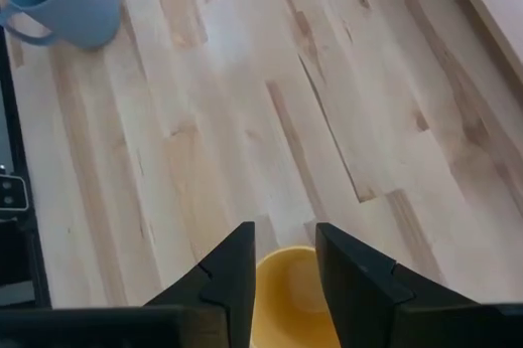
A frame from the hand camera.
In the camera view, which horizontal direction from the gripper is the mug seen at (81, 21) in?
Left.
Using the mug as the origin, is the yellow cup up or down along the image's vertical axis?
Down.
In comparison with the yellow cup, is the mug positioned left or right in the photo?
Left.
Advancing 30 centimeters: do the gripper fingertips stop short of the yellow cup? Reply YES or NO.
NO.
